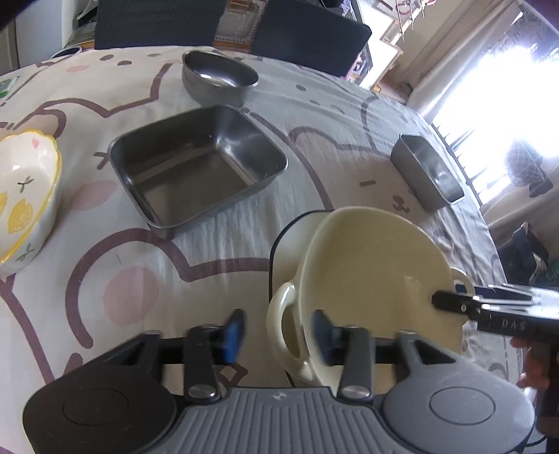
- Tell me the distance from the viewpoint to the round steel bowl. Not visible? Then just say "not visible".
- Approx. 29.7 centimetres.
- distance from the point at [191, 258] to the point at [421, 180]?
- Approx. 33.2 centimetres.
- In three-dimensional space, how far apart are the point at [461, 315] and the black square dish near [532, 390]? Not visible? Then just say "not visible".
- not visible
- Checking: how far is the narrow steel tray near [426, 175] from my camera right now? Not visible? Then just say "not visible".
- Approx. 32.2 centimetres.
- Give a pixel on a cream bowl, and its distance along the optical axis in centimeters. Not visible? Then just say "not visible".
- [377, 272], 20.8 centimetres
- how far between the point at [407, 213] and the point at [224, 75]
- Approx. 32.2 centimetres.
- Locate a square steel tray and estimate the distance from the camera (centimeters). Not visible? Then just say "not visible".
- [196, 164], 24.1 centimetres
